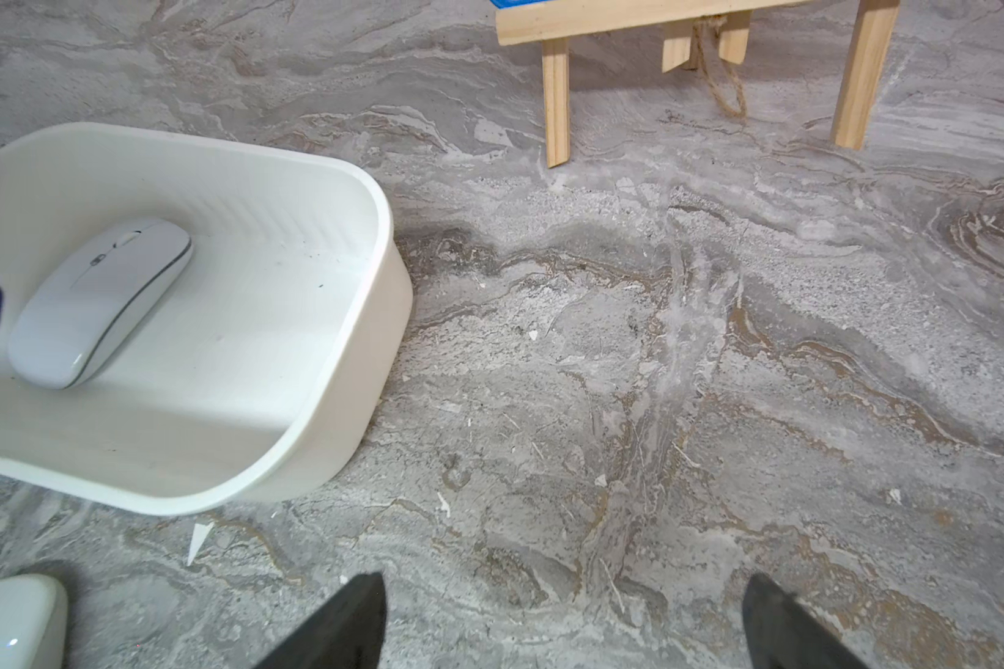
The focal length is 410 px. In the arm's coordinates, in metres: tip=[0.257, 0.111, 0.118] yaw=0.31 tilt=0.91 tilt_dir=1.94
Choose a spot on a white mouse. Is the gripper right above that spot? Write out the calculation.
White mouse: pixel (96, 298)
Going straight down, the gripper lands at: (582, 583)
Offset right in the image ~ -0.278 m
Offset up in the image ~ 0.136 m
Image right, in the arm's axes = (cos(yaw), sin(yaw)) = (cos(0.31), sin(0.31)) = (0.952, 0.305)
Image up, in the arm's axes = (-sin(yaw), cos(yaw)) = (-0.305, 0.952)
Move = offset right * image right + offset up * image up = -0.278 * (0.952, 0.305) + 0.136 * (-0.305, 0.952) = (-0.306, 0.045) m
New position = tip + move = (0.257, 0.111) + (-0.306, 0.045) = (-0.049, 0.156) m
Distance to move = sqrt((-0.306)**2 + 0.045**2) = 0.309 m
Lined up (within 0.02 m)? 0.309 >= 0.02, so no
